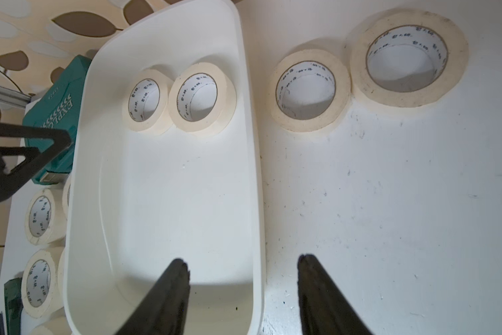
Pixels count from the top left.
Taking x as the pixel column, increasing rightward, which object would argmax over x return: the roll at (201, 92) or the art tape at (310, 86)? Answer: the art tape
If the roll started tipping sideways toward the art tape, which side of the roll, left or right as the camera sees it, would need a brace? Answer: right
